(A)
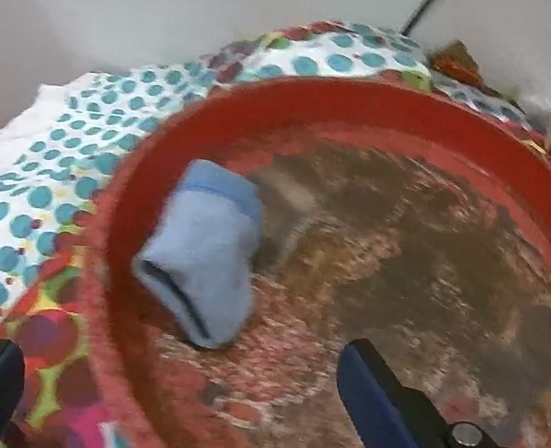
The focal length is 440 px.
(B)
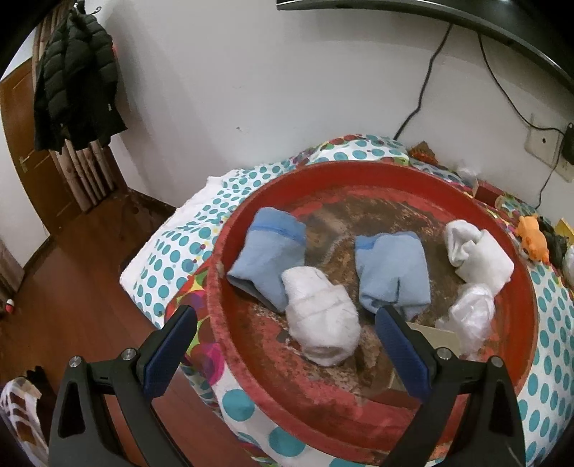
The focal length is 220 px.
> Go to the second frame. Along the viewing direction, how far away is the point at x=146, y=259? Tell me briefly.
41.1 cm.
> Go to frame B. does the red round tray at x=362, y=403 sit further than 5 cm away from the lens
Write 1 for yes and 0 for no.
1
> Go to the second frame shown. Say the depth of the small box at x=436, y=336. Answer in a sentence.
The small box at x=436, y=336 sits about 10.2 cm away.
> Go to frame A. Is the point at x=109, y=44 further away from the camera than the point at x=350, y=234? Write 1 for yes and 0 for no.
1
